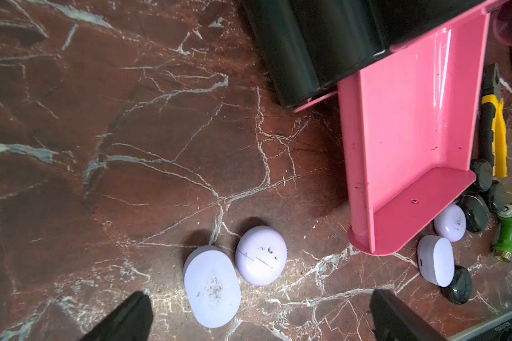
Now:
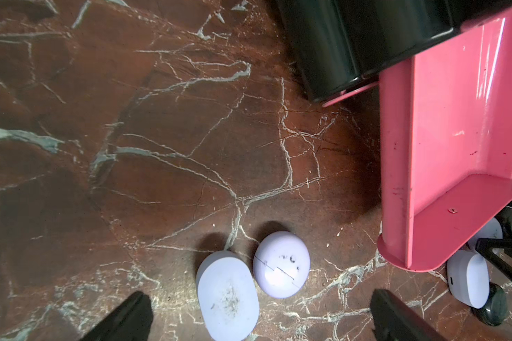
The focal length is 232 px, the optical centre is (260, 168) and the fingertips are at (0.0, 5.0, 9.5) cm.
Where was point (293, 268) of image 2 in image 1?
[271, 258]
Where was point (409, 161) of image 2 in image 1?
[364, 159]
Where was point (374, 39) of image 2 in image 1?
[328, 55]
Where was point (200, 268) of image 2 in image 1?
[186, 262]
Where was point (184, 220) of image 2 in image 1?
[170, 219]
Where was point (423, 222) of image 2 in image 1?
[387, 212]
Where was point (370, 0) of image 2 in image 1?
[322, 23]
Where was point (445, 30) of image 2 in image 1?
[379, 51]
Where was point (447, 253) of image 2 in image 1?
[406, 238]
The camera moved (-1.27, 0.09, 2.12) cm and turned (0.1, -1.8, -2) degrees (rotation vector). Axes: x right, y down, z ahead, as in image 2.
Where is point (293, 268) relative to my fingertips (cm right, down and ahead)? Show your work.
Same point in image 1: (271, 258)
Lens distortion: small
Without the rotation = (271, 258) rotated by (-0.1, 1.8, 2) degrees = (275, 259)
Shift in x = 275 - 293 = -18 px
Pixels from centre = 275 - 260 = 15 px
Depth = (focal length * move right - pixels from centre * move ahead) / shift = (232 * (-1.27) - 15 * 2.12) / (-18) = (-294.64 - 31.8) / (-18) = -326.44 / (-18) = 18.1 cm
Right of the camera ~ 2.6 cm
Down from the camera ~ 7.3 cm
Offset = (right, down, depth) - fingertips = (2.6, 7.3, 18.1) - (0.0, 5.0, 9.5) = (2.6, 2.3, 8.6) cm
If I closed now, would that point be between the fingertips? no
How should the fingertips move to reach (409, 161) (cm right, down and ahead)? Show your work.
Same point in image 1: (364, 159)
Lens distortion: small
Without the rotation = (364, 159) rotated by (-0.1, 1.8, 2) degrees = (373, 163)
Shift in x = 373 - 409 = -36 px
Pixels from centre = 373 - 260 = 113 px
Depth = (focal length * move right - pixels from centre * move ahead) / shift = (232 * (-1.27) - 113 * 2.12) / (-36) = (-294.64 - 239.56) / (-36) = -534.2 / (-36) = 14.8 cm
Right of the camera = (x - centre x) * depth / focal length = (409 - 260) * 14.8 / 232 = 9.5 cm
Down from the camera = (y - centre y) * depth / focal length = (161 - 168) * 14.8 / 232 = -0.4 cm
Offset = (right, down, depth) - fingertips = (9.5, -0.4, 14.8) - (0.0, 5.0, 9.5) = (9.5, -5.4, 5.3) cm
If I closed now, would that point be between the fingertips? no
